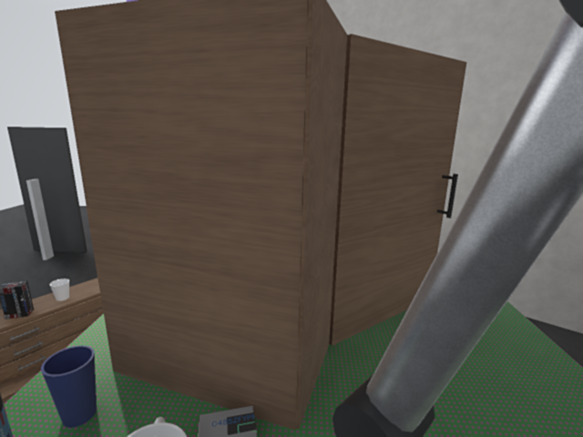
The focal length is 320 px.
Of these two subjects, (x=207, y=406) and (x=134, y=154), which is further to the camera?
(x=207, y=406)

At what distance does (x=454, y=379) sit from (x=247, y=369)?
39.0 cm

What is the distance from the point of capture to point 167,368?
0.548 meters

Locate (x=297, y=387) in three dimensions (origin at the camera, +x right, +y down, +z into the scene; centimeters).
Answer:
(0.9, 24.8, 47.2)

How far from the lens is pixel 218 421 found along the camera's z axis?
0.472 metres

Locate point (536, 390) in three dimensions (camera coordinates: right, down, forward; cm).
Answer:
(43.9, 30.7, 57.5)

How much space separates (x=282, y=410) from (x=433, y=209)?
1.816 feet

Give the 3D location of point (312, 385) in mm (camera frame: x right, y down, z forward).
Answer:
(37, 292, 561)

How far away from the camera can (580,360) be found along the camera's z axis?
1976mm

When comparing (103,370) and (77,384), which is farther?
(103,370)

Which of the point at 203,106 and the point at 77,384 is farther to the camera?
the point at 77,384

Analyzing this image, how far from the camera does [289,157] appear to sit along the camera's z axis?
1.253ft

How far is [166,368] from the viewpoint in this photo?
549mm

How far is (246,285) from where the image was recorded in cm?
45.0

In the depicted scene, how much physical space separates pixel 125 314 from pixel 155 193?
0.771ft

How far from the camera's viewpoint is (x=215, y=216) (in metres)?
0.437

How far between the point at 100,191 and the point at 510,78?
262.3cm

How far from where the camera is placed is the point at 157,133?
433 mm

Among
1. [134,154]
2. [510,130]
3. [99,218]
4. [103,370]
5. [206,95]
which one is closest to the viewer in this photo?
[510,130]

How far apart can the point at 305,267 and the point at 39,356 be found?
6.095 feet

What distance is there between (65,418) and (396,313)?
67.8cm

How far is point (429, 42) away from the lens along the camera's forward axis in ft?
7.985

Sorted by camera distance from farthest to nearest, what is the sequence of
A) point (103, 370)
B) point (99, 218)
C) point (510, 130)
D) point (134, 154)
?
point (103, 370)
point (99, 218)
point (134, 154)
point (510, 130)
